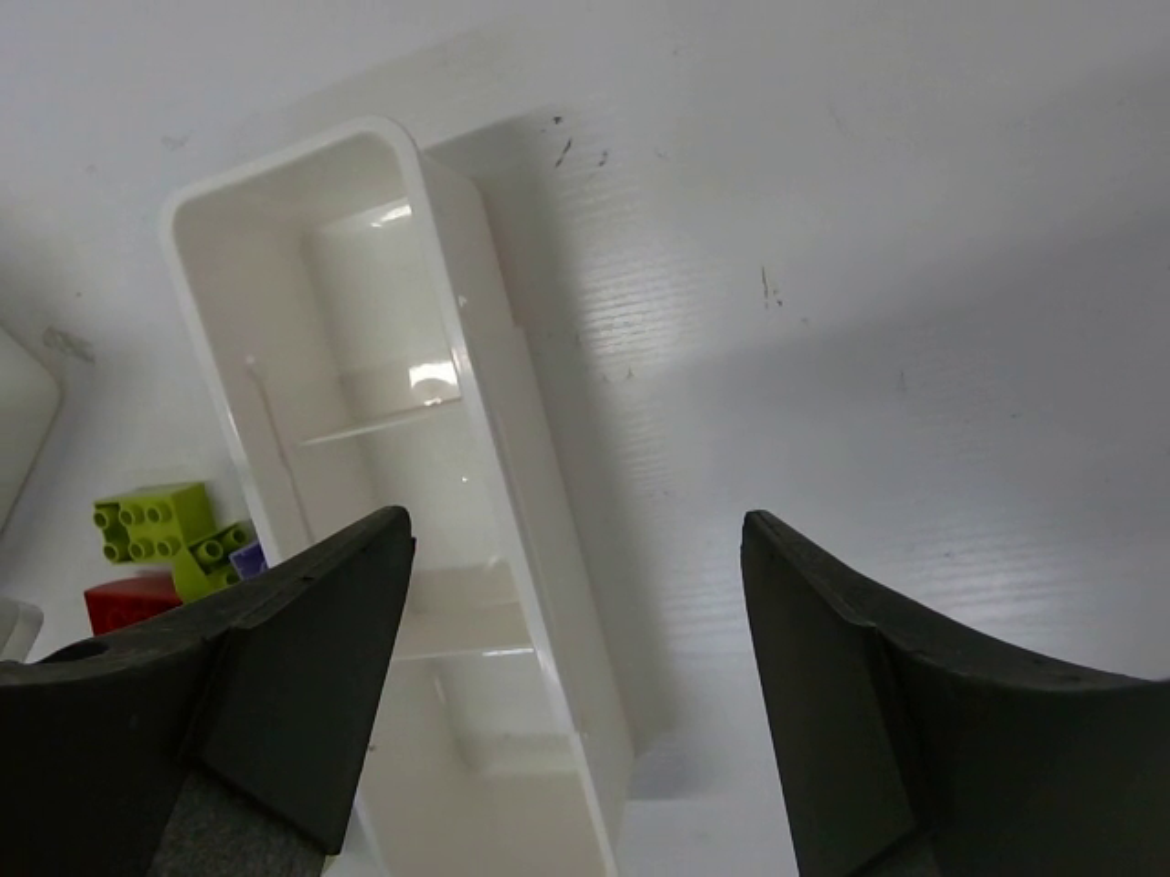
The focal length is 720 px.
The small curved lime green brick at pixel (x=148, y=525): how wide? Answer: About 3.5 centimeters across.
Camera-to-narrow white tray at pixel (x=362, y=351) range? Answer: It's 28.7 centimeters away.
How far away from the viewer does the small curved lime green brick at pixel (x=148, y=525) sit? Answer: Roughly 32.0 centimeters.
Any idea how far the narrow white tray at pixel (x=362, y=351) is from the small curved lime green brick at pixel (x=148, y=525)? Answer: Just about 13.5 centimeters.
Before I go further, how long is the small curved lime green brick at pixel (x=148, y=525)? Answer: It measures roughly 5.2 centimeters.
